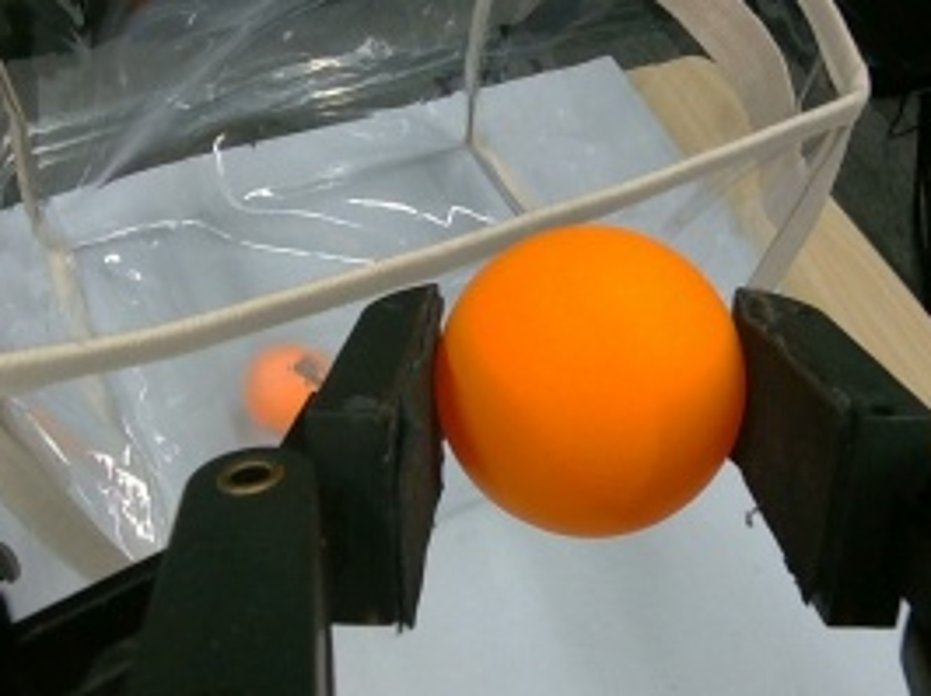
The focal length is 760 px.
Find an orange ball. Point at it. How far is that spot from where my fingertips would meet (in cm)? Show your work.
Where the fingertips would meet: pixel (583, 347), depth ~ 11.2 cm
Orange ball: pixel (292, 365), depth ~ 33.3 cm
Ahead = object depth - fingertip depth = 33.3 - 11.2 = 22.1 cm
Right of the fingertips ~ -11.0 cm
Down from the fingertips ~ 2.1 cm
Distance = sqrt(ahead**2 + right**2 + down**2) = sqrt(22.1**2 + (-11.0)**2 + 2.1**2) = 24.8 cm
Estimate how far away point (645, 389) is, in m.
0.08
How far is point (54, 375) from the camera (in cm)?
13.7
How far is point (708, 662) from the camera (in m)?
0.33
